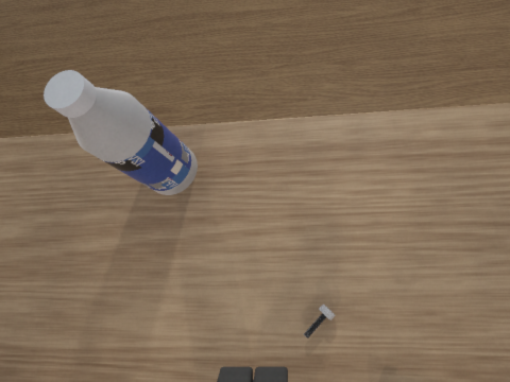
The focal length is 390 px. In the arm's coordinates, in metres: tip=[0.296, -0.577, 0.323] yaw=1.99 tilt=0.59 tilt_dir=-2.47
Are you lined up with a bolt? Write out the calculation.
Bolt: at (320, 319)
Going straight down, the gripper lands at: (330, 333)
Gap right in the image ~ -0.008 m
Gap up in the image ~ 0.012 m
Image right, in the arm's axes = (cos(yaw), sin(yaw)) = (cos(1.99), sin(1.99)) = (-0.407, 0.913)
Image up, in the arm's axes = (-sin(yaw), cos(yaw)) = (-0.913, -0.407)
Move = gap right * image right + gap up * image up = -0.008 * (-0.407, 0.913) + 0.012 * (-0.913, -0.407) = (-0.008, -0.012) m
Goal = tip + move = (0.296, -0.577) + (-0.008, -0.012) = (0.288, -0.589) m
Distance to move = sqrt((-0.008)**2 + (-0.012)**2) = 0.014 m
Lined up (within 0.02 m)? 0.014 < 0.02, so yes
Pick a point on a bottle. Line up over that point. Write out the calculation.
Bottle: at (122, 133)
Going straight down, the gripper lands at: (330, 333)
Gap right in the image ~ -0.146 m
Gap up in the image ~ 0.148 m
Image right, in the arm's axes = (cos(yaw), sin(yaw)) = (cos(1.99), sin(1.99)) = (-0.407, 0.913)
Image up, in the arm's axes = (-sin(yaw), cos(yaw)) = (-0.913, -0.407)
Move = gap right * image right + gap up * image up = -0.146 * (-0.407, 0.913) + 0.148 * (-0.913, -0.407) = (-0.076, -0.194) m
Goal = tip + move = (0.296, -0.577) + (-0.076, -0.194) = (0.220, -0.771) m
Distance to move = sqrt((-0.076)**2 + (-0.194)**2) = 0.208 m
Lined up to begin with (within 0.02 m)? 0.208 >= 0.02, so no
